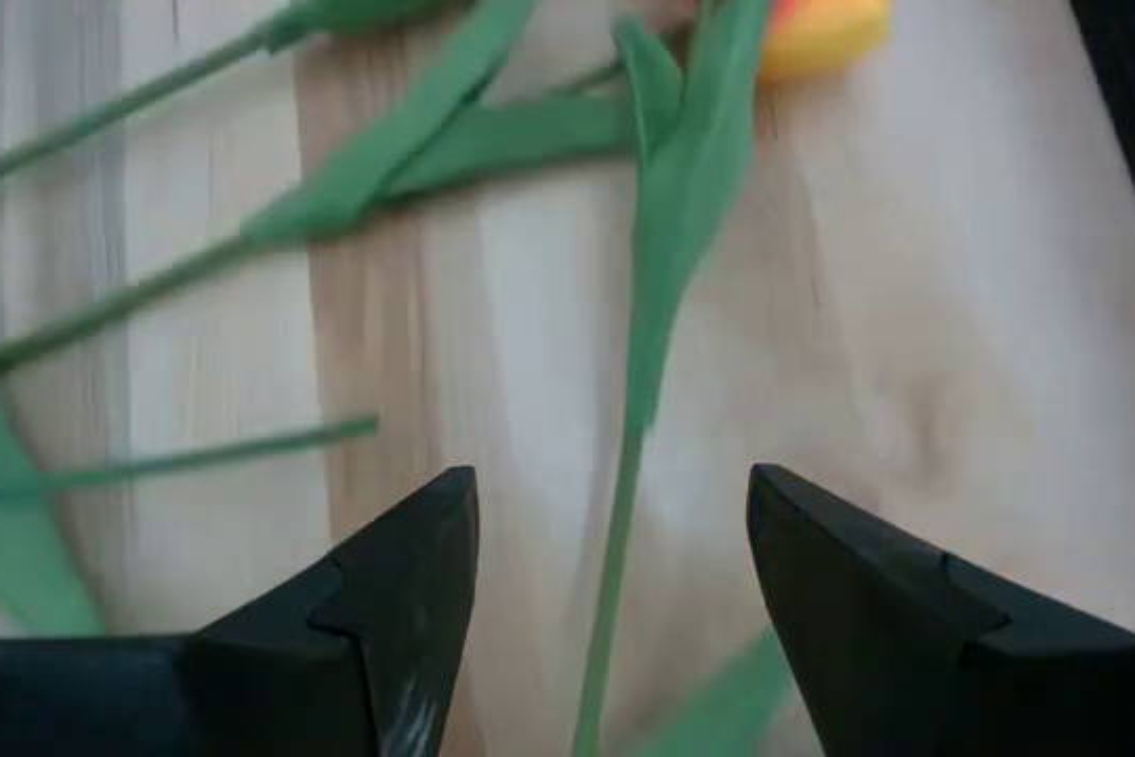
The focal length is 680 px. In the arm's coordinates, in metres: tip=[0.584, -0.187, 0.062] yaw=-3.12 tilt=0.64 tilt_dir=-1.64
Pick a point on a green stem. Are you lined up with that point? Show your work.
Green stem: pixel (631, 451)
Going straight down, the gripper lands at: (584, 521)
Gap right in the image ≈ 0.011 m
Gap up in the image ≈ 0.017 m
Image right, in the arm's axes = (cos(yaw), sin(yaw)) = (cos(-3.12), sin(-3.12)) = (-1.000, -0.022)
Image up, in the arm's axes = (-sin(yaw), cos(yaw)) = (0.022, -1.000)
Move = gap right · image right + gap up · image up = 0.011 · (-1.000, -0.022) + 0.017 · (0.022, -1.000) = (-0.011, -0.017) m
New position = tip + move = (0.584, -0.187) + (-0.011, -0.017) = (0.573, -0.204) m
Distance to move = √((-0.011)² + (-0.017)²) = 0.02025 m
Lined up (within 0.02 m)? 0.02025 ≥ 0.02, so no
